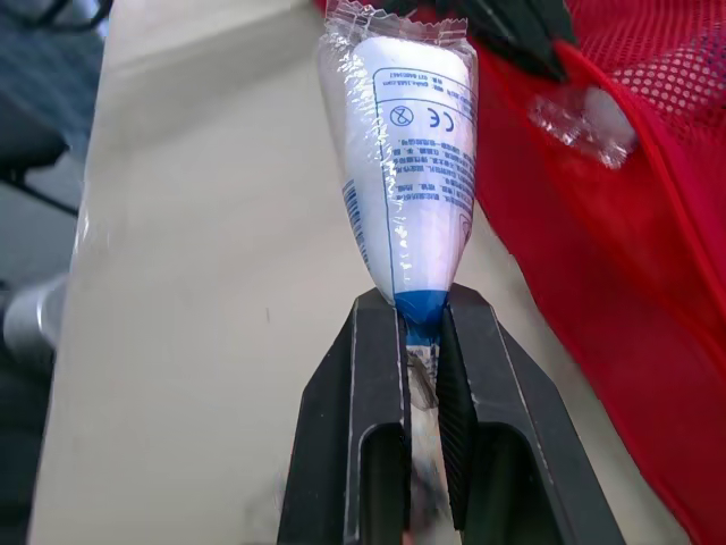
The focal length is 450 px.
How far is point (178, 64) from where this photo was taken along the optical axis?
11.20 inches

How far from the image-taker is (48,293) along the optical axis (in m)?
0.339

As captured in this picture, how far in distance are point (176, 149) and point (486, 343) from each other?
0.743 feet

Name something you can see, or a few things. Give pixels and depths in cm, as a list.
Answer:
- wrapped white tube [408, 182]: 8.9 cm

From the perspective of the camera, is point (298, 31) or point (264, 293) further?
point (298, 31)

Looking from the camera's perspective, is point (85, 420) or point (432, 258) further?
point (85, 420)

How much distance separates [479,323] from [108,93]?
0.307m

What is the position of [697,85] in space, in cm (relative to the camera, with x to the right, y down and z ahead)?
(12.7, -7.2, 16.6)

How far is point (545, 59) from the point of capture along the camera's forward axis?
16.3 centimetres

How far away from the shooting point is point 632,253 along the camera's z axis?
0.145 meters

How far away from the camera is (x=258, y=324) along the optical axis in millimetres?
178

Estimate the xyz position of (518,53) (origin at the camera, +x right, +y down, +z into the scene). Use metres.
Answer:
(0.060, -0.085, 0.170)

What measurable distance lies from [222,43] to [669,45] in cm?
24.7

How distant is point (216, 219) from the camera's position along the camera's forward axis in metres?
0.210

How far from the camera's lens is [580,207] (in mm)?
159

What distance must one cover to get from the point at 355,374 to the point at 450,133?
0.189 feet

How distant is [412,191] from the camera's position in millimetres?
88

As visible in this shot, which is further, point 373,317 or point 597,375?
point 597,375
